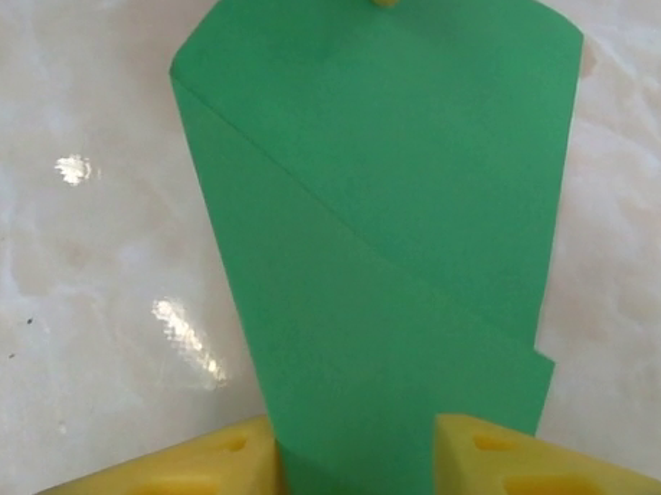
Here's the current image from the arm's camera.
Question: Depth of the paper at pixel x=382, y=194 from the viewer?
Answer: Around 4.9 inches

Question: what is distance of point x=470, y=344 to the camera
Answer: Around 4.7 inches

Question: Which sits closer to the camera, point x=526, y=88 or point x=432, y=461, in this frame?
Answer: Point x=432, y=461

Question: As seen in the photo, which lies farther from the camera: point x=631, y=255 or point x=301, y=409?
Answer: Point x=631, y=255

